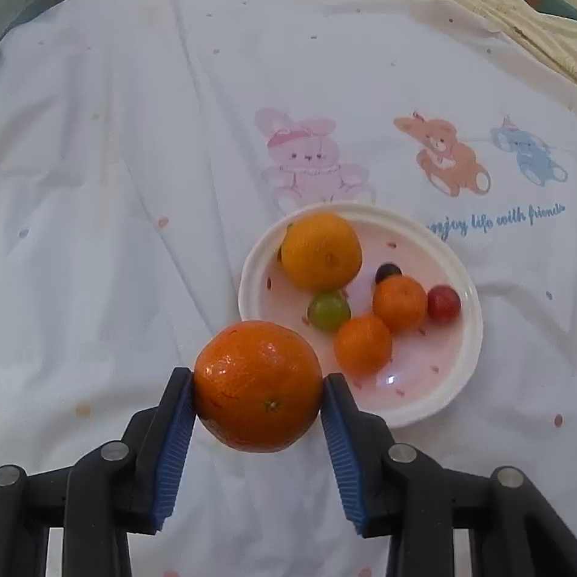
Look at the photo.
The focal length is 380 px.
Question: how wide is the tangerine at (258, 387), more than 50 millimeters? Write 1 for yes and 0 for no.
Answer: 0

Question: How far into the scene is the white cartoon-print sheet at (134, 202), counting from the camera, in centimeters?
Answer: 31.6 centimeters

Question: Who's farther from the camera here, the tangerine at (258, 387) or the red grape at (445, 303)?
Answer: the red grape

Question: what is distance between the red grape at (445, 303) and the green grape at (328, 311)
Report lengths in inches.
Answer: 3.8 inches

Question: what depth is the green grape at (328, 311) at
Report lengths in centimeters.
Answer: 26.8 centimeters

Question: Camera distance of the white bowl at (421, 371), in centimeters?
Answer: 26.4 centimeters

